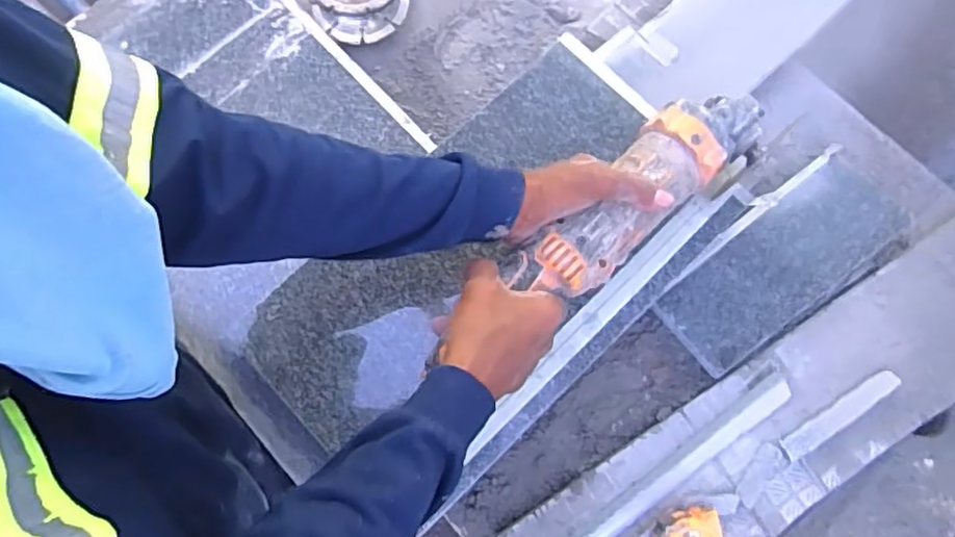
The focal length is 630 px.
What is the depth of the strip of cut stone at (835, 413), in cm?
56.7
